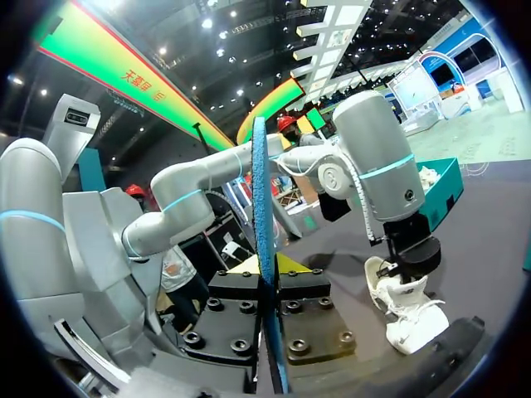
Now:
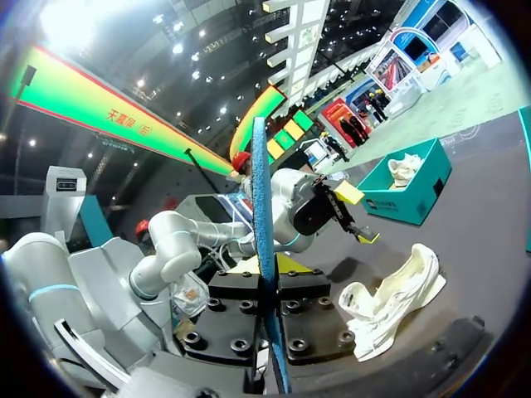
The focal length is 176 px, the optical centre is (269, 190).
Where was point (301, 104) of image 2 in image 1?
[317, 102]
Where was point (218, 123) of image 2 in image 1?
[232, 103]
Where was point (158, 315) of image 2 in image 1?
[145, 282]
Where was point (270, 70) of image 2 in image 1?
[295, 62]
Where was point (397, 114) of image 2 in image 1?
[410, 134]
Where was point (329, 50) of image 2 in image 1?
[356, 56]
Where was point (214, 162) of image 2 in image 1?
[220, 142]
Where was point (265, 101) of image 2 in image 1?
[283, 92]
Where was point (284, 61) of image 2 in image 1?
[309, 57]
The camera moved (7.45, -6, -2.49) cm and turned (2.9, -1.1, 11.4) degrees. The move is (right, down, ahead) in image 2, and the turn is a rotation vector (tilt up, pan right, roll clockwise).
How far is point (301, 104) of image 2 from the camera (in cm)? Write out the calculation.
In image 1: (317, 102)
Lens distortion: too large to triangulate
Estimated depth ~ 795.3 cm
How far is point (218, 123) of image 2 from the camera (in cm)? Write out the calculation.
In image 1: (232, 103)
Lens distortion: too large to triangulate
Estimated depth ~ 673.4 cm
